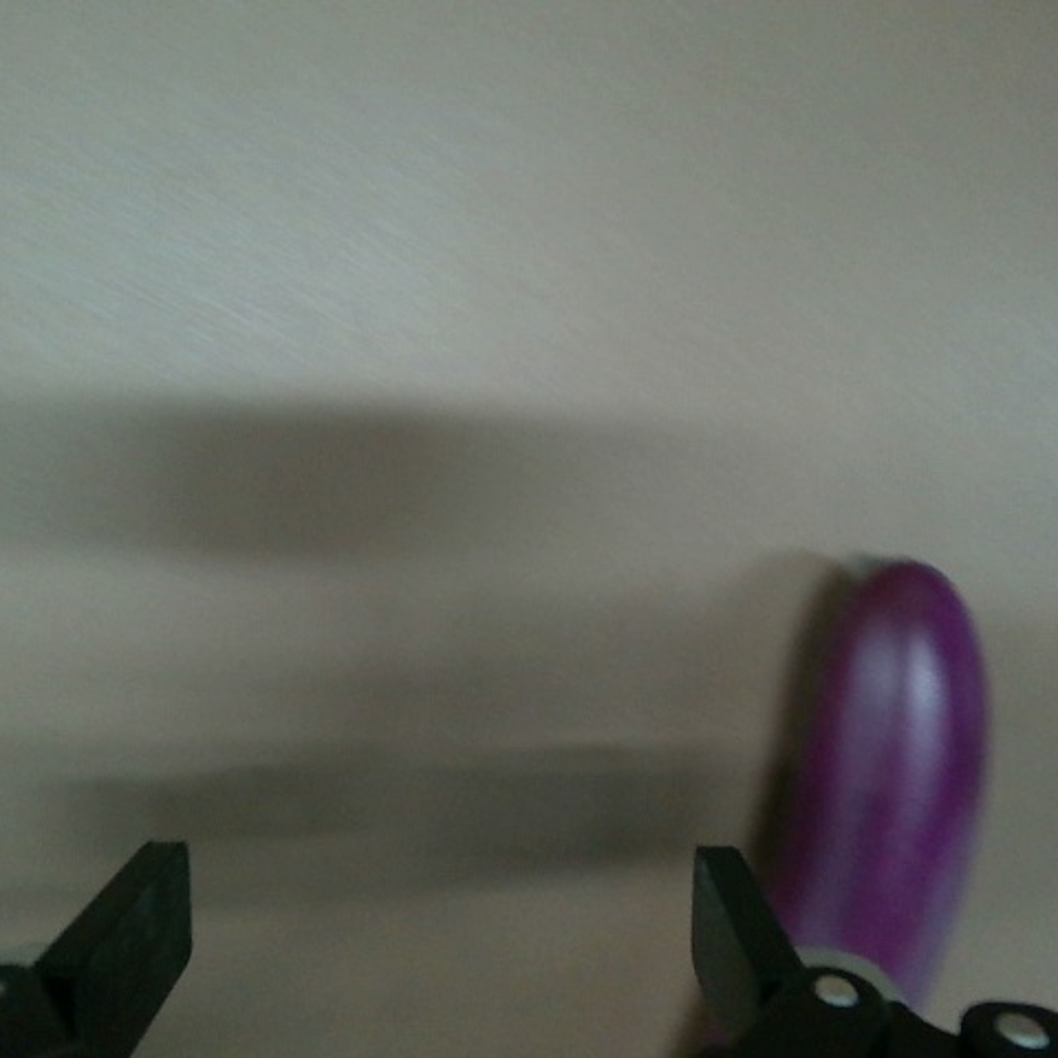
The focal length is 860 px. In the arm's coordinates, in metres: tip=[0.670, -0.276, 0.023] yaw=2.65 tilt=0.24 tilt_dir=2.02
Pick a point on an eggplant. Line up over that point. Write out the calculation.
Eggplant: pixel (887, 761)
Going straight down, the gripper lands at: (426, 784)
Offset right in the image ≈ 0.092 m
Offset up in the image ≈ 0.012 m
Image right, in the arm's axes = (cos(yaw), sin(yaw)) = (cos(2.65), sin(2.65)) = (-0.882, 0.472)
Image up, in the arm's axes = (-sin(yaw), cos(yaw)) = (-0.472, -0.882)
Move = offset right × image right + offset up × image up = 0.092 × (-0.882, 0.472) + 0.012 × (-0.472, -0.882) = (-0.087, 0.033) m
Target = tip + move = (0.670, -0.276) + (-0.087, 0.033) = (0.583, -0.243) m
Length of the move = √((-0.087)² + 0.033²) = 0.093 m
Already lined up (within 0.02 m)? 0.093 ≥ 0.02, so no
